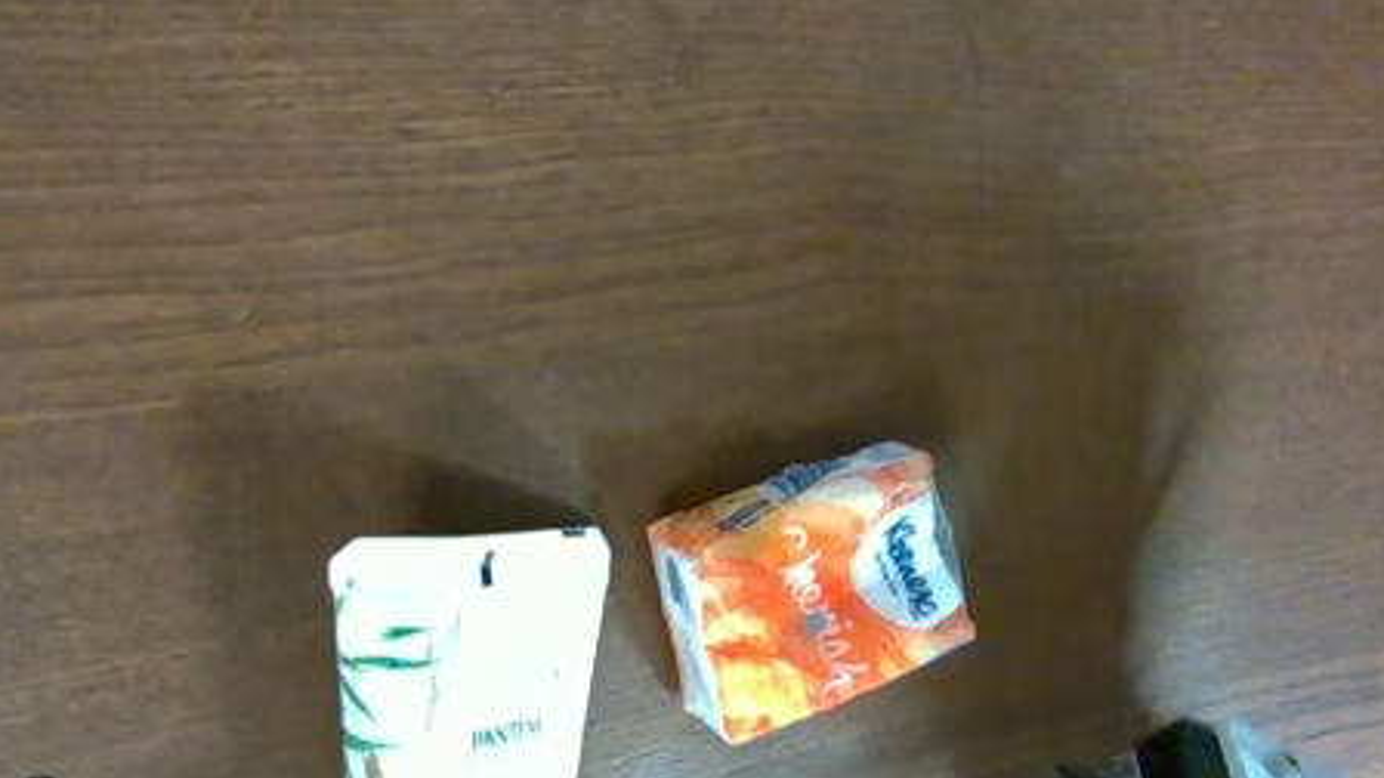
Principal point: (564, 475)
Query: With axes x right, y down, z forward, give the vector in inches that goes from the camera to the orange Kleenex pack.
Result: (2.3, 1.0, 9.3)
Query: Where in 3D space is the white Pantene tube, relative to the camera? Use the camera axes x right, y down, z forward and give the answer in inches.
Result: (-0.8, 1.1, 8.1)
